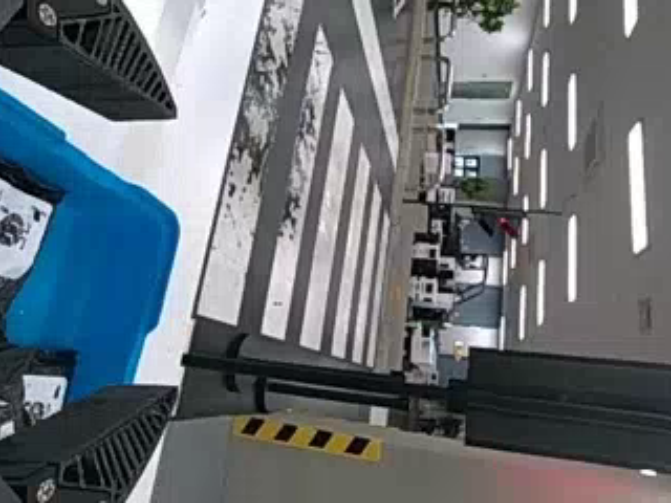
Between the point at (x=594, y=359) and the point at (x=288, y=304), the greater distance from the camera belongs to the point at (x=288, y=304).
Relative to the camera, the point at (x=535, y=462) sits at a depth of 2.14 meters.
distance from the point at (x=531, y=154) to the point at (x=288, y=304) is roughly 7.58 meters
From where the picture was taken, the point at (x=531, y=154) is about 8.97 meters away.
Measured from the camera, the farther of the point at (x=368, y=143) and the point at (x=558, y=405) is the point at (x=368, y=143).
